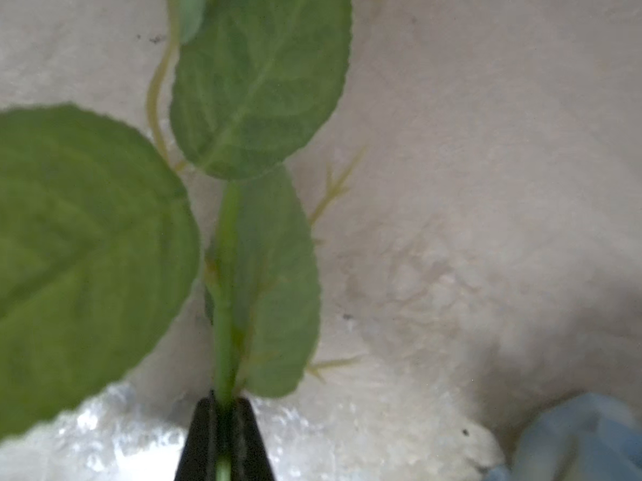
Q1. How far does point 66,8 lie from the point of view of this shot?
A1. Approximately 67 millimetres.

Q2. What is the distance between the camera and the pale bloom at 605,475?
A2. Approximately 101 millimetres.

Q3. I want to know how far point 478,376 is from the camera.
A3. Approximately 116 millimetres.

